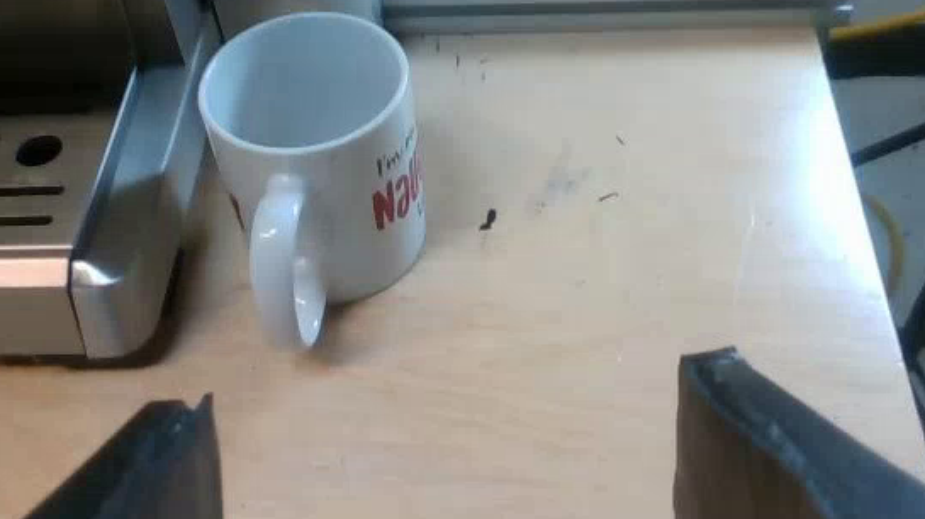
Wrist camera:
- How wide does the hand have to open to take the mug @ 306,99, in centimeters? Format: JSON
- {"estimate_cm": 7.5}
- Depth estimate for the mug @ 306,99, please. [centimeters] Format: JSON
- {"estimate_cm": 44.7}
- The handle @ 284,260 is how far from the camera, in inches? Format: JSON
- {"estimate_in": 14.3}
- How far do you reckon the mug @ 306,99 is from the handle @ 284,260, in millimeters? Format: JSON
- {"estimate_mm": 108}
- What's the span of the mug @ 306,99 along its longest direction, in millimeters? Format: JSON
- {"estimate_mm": 120}
